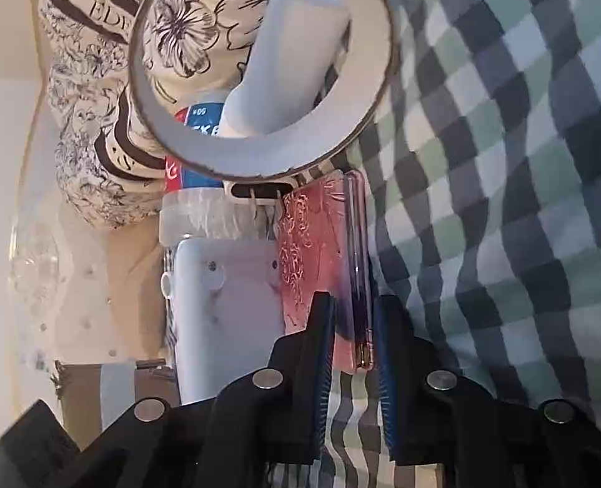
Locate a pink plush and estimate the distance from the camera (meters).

no pink plush in this image

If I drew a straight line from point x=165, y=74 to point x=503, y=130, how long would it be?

roughly 0.241 m

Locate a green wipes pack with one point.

no green wipes pack in this image

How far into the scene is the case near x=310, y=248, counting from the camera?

roughly 0.149 m

